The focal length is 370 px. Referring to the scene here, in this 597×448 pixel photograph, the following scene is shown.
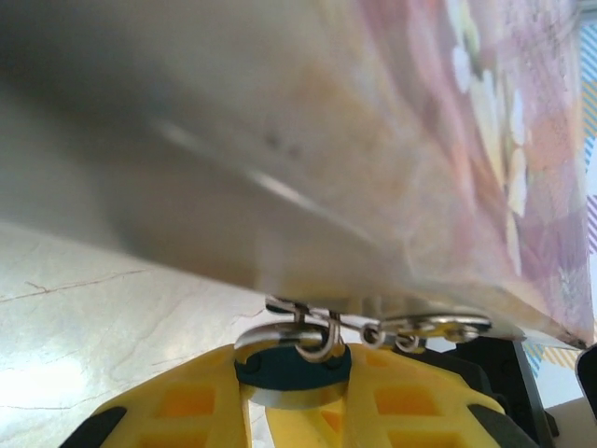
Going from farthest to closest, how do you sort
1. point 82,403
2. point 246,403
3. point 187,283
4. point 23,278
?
1. point 187,283
2. point 82,403
3. point 23,278
4. point 246,403

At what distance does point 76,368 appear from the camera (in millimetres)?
142

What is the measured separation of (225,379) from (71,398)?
0.359 feet

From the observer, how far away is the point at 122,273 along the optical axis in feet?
0.491

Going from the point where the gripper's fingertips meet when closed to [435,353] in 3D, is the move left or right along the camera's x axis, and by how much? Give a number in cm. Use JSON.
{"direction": "right", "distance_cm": 4.8}

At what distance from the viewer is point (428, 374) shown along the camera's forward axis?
72 millimetres

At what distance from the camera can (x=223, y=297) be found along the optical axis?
0.659 ft

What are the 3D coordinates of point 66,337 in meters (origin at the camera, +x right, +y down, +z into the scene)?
(-0.085, 0.042, 0.136)

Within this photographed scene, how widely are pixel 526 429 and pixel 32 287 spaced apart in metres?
0.178

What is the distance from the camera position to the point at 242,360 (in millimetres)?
79

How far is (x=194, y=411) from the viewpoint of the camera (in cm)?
6.9

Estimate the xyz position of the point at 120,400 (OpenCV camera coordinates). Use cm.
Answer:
(-3.0, 3.1, 6.4)

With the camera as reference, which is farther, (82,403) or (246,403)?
(82,403)

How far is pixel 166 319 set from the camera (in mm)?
173

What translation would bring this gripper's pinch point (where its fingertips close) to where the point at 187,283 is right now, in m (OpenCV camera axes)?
(-0.053, -0.007, 0.086)

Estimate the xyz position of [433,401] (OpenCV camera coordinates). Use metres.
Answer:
(0.025, 0.031, 0.065)

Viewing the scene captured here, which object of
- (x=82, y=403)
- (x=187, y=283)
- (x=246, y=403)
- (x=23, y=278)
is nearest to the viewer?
(x=246, y=403)

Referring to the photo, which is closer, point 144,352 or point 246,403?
point 246,403

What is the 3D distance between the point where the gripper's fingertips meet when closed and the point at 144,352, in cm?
10.3

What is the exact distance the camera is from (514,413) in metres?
0.131

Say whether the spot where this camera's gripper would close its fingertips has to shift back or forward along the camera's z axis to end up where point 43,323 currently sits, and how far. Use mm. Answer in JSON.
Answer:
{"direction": "forward", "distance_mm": 36}

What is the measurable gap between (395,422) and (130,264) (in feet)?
0.416

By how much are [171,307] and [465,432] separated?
145mm

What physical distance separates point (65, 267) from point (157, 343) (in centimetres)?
5.9

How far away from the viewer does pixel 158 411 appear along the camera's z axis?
62 mm

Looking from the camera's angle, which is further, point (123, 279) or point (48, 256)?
point (123, 279)
